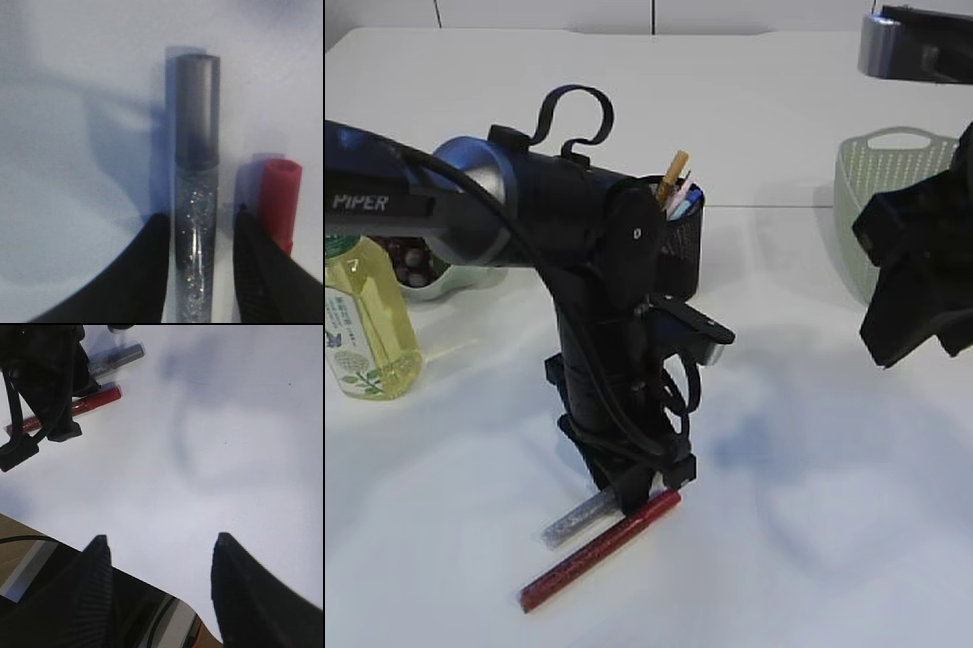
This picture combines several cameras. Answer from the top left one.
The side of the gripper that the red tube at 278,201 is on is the right.
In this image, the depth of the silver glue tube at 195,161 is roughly four inches.
